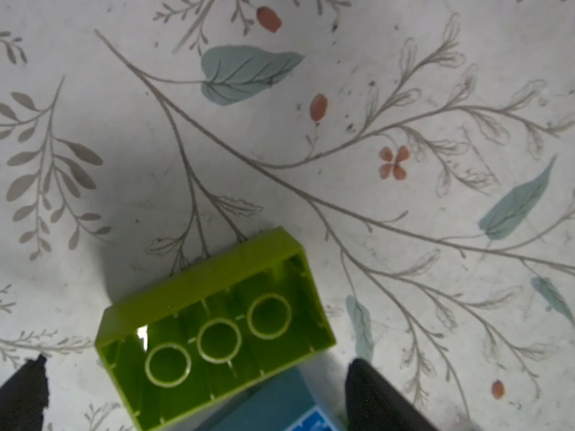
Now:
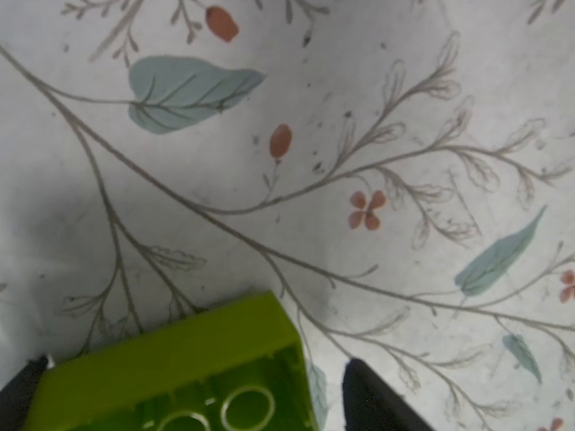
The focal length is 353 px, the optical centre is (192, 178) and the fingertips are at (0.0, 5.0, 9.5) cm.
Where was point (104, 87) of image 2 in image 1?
[183, 71]
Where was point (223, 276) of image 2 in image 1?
[277, 221]
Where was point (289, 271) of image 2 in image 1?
[331, 217]
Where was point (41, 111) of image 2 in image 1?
[138, 91]
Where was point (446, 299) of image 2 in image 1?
[472, 243]
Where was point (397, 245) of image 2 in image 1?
[423, 193]
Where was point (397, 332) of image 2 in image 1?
[431, 273]
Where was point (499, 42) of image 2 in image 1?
[494, 19]
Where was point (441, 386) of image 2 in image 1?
[477, 326]
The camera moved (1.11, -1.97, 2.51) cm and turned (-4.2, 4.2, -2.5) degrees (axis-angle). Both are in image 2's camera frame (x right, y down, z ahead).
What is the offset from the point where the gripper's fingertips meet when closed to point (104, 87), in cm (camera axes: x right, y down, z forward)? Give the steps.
Same point in image 1: (183, 71)
Lens distortion: small
Corrected for the turn = (183, 71) rotated by (4.2, -4.2, 2.5) degrees = (162, 41)
Shift in x = 162 − 104 = 58 px
Pixels from centre = 162 − 192 = -30 px
Depth = (focal length × move right − pixels from centre × move ahead) / shift = (353 × 1.11 − (-30) × 2.51) / 58 = (391.83 − (-75.3)) / 58 = 467.13 / 58 = 8.1 cm
Right of the camera = (x − centre x) × depth / focal length = (104 − 192) × 8.1 / 353 = -2.0 cm
Down from the camera = (y − centre y) × depth / focal length = (87 − 178) × 8.1 / 353 = -2.1 cm
From the fingertips = (right, down, depth) − fingertips = (-2.0, -2.1, 8.1) − (0.0, 5.0, 9.5) = (-2.0, -7.1, -1.4) cm
Between the fingers? no
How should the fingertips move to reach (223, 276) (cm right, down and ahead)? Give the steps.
Same point in image 1: (277, 221)
Lens distortion: small
Corrected for the turn = (277, 221) rotated by (4.2, -4.2, 2.5) degrees = (248, 198)
Shift in y = 198 − 276 = -78 px
Pixels from centre = 198 − 178 = 20 px
Depth = (focal length × move down − pixels from centre × move ahead) / shift = (353 × (-1.97) − 20 × 2.51) / (-78) = (-695.41 − 50.2) / (-78) = -745.61 / (-78) = 9.6 cm
Right of the camera ≈ 0.8 cm
Down from the camera ≈ 2.5 cm
From the fingertips = (right, down, depth) − fingertips = (0.8, 2.5, 9.6) − (0.0, 5.0, 9.5) = (0.8, -2.5, 0.1) cm
Between the fingers? no
